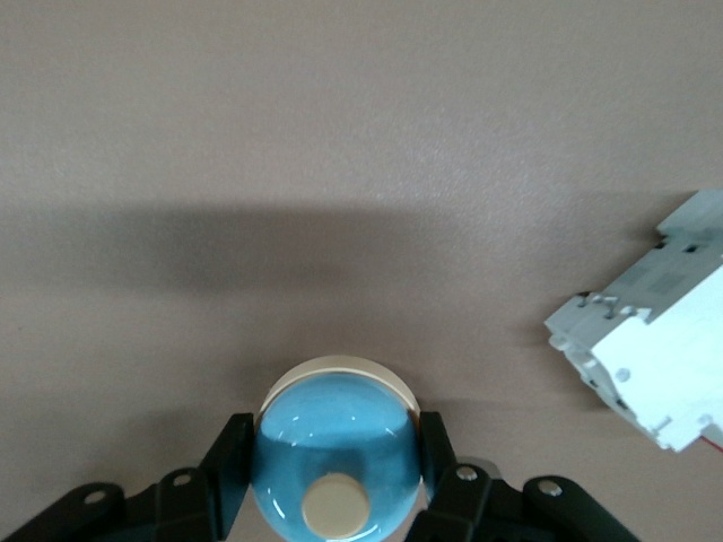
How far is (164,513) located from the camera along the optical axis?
98mm

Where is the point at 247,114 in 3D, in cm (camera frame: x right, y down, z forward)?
(-3.9, -5.3, 14.7)

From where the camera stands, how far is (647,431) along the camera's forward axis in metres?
0.126

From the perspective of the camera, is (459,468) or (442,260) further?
(442,260)

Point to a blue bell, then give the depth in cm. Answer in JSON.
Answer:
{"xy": [340, 435], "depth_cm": 12.9}

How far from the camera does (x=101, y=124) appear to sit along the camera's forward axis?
148 mm

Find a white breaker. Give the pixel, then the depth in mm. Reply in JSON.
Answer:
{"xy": [651, 351], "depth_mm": 122}

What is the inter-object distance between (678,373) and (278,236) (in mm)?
129

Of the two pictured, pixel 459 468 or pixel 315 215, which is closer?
pixel 459 468

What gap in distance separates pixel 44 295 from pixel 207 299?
0.059 m

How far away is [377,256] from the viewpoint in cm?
15.3

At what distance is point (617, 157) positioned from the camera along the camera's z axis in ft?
0.486

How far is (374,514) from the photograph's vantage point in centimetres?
12.8

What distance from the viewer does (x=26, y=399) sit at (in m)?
0.160

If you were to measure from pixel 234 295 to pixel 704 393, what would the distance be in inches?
5.86

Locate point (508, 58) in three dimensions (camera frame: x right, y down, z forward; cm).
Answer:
(4.8, -7.1, 14.4)

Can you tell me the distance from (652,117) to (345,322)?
12.6cm

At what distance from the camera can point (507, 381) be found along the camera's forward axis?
0.519 feet

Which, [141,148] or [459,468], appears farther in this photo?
[141,148]
